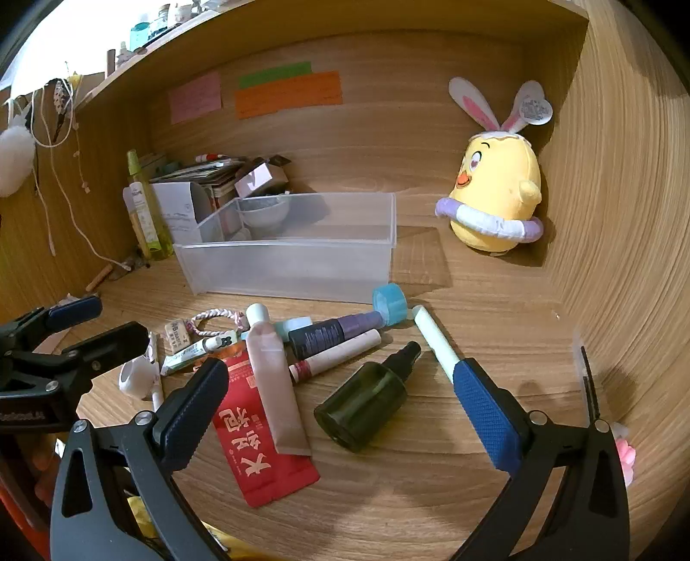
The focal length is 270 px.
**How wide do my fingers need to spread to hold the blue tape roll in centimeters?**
The breadth of the blue tape roll is about 3.2 cm.

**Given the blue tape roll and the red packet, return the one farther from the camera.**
Ranking the blue tape roll and the red packet by depth, the farther comes out as the blue tape roll.

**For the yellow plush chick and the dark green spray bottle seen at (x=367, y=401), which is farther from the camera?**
Of the yellow plush chick and the dark green spray bottle seen at (x=367, y=401), the camera is farther from the yellow plush chick.

